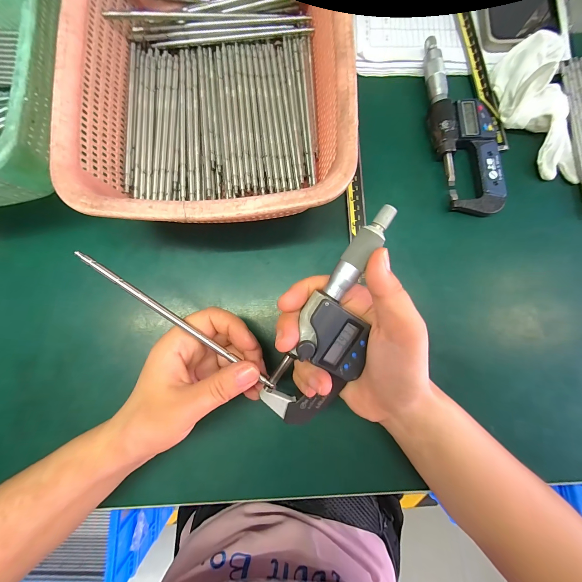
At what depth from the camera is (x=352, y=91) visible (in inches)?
7.59

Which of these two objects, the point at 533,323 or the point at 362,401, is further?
the point at 533,323

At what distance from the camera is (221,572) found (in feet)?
0.776

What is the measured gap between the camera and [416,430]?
17.2 centimetres

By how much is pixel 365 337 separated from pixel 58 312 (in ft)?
0.923

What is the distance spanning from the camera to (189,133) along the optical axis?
0.254 meters

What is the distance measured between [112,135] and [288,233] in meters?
0.179

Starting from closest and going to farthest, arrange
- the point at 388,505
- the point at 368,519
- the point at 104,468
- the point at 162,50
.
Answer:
1. the point at 104,468
2. the point at 162,50
3. the point at 368,519
4. the point at 388,505

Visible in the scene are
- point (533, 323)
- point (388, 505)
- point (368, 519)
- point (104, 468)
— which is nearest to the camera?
point (104, 468)

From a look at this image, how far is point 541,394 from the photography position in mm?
226

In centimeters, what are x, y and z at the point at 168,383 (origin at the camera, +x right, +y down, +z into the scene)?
(-8.0, 6.0, 17.2)

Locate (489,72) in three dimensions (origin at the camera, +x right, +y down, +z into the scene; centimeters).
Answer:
(20.0, -22.0, 26.5)

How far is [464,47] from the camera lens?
0.270 m

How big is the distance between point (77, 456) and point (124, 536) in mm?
726

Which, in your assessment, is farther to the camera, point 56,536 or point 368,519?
point 368,519

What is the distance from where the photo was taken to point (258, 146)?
0.246m

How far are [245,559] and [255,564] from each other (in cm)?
1.0

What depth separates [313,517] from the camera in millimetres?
283

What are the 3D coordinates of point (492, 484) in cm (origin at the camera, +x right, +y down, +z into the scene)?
(13.1, 12.5, 17.1)

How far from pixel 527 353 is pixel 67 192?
392 mm

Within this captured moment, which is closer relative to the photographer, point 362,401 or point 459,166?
point 362,401

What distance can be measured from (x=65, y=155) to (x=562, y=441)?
45.8 centimetres

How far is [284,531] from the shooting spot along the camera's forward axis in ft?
0.863
